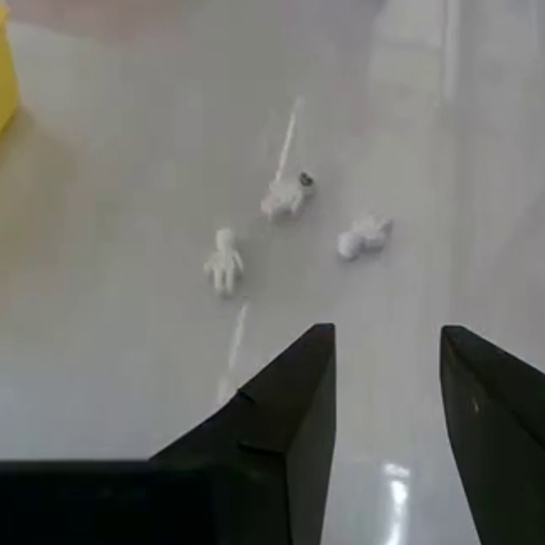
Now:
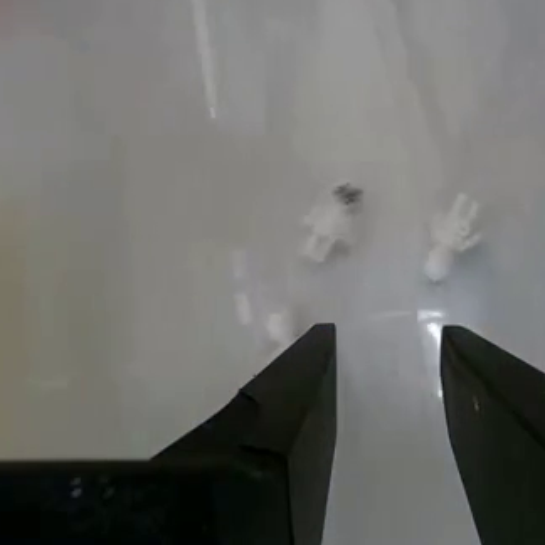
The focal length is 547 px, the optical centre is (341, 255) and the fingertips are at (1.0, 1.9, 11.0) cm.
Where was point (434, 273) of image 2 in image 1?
[343, 248]
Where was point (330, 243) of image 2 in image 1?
[281, 203]
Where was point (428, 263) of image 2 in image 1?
[341, 240]
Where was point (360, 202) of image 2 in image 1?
[312, 188]
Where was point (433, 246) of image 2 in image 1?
[347, 230]
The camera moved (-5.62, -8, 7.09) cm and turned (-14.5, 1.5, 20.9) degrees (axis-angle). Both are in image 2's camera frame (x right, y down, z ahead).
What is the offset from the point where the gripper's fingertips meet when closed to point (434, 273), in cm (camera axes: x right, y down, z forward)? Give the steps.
Match in image 1: (343, 248)
Lens distortion: small
Without the rotation = (343, 248) rotated by (14.5, -1.5, -20.9) degrees = (300, 112)
Disparity in y = 112 - 273 = -161 px
Pixels from centre = 112 - 255 = -143 px
Depth = (focal length · move down - pixels from centre · move ahead) / disparity = (547 · (-8) - (-143) · 7.09) / (-161) = (-4376 - (-1013.87)) / (-161) = -3362.13 / (-161) = 20.9 cm
Right of the camera = (x - centre x) · depth / focal length = (434 - 341) · 20.9 / 547 = 3.6 cm
Down from the camera = (y - centre y) · depth / focal length = (273 - 255) · 20.9 / 547 = 0.7 cm
From the fingertips = (right, down, depth) - fingertips = (3.6, 0.7, 20.9) - (1.0, 1.9, 11.0) = (2.6, -1.2, 9.9) cm
Is that point where the fingertips would close? no
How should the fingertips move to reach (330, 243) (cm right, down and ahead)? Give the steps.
Match in image 1: (281, 203)
Lens distortion: small
Without the rotation = (281, 203) rotated by (14.5, -1.5, -20.9) degrees = (222, 89)
Disparity in y = 89 - 243 = -154 px
Pixels from centre = 89 - 255 = -166 px
Depth = (focal length · move down - pixels from centre · move ahead) / disparity = (547 · (-8) - (-166) · 7.09) / (-154) = (-4376 - (-1176.94)) / (-154) = -3199.06 / (-154) = 20.8 cm
Right of the camera = (x - centre x) · depth / focal length = (330 - 341) · 20.8 / 547 = -0.4 cm
Down from the camera = (y - centre y) · depth / focal length = (243 - 255) · 20.8 / 547 = -0.5 cm
From the fingertips = (right, down, depth) - fingertips = (-0.4, -0.5, 20.8) - (1.0, 1.9, 11.0) = (-1.4, -2.4, 9.8) cm
Is that point where the fingertips would close? no
